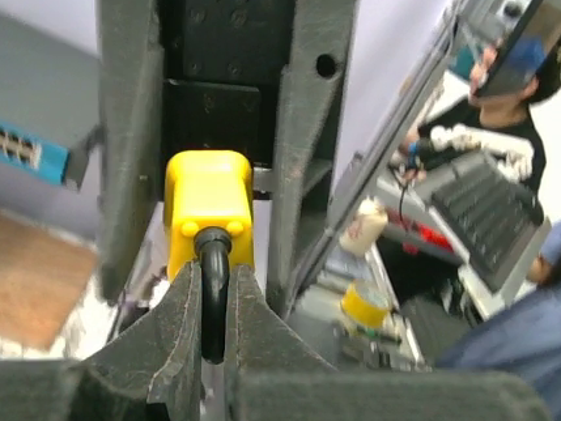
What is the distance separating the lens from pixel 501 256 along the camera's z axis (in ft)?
2.316

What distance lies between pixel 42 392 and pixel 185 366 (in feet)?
0.151

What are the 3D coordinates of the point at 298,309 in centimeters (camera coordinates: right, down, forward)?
(3.3, 18.9, 98.4)

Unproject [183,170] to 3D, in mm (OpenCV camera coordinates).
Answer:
(-31, -12, 159)

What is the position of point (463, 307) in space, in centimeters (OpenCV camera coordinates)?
(107.2, 57.4, 309.4)

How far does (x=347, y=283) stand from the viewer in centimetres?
114.7

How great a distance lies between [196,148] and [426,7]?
2.145 ft

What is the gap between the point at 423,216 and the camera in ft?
2.740

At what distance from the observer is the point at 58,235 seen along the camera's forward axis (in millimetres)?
829

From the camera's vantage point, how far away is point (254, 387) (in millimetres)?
34

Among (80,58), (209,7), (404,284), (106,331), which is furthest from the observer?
(404,284)

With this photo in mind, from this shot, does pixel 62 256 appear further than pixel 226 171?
Yes

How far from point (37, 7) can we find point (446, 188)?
2.076 ft

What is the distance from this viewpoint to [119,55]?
16.1cm

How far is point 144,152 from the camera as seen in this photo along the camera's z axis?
6.27 inches

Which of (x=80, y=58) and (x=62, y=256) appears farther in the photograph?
(x=62, y=256)

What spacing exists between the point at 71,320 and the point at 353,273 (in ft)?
2.191

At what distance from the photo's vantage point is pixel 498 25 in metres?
0.725

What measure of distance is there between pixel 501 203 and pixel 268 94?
2.385 feet

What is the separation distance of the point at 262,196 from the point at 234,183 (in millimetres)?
68

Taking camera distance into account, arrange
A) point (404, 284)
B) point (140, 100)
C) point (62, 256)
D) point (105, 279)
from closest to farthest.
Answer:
point (105, 279) → point (140, 100) → point (62, 256) → point (404, 284)

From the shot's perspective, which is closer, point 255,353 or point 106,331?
point 255,353

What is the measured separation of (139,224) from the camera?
0.517 ft
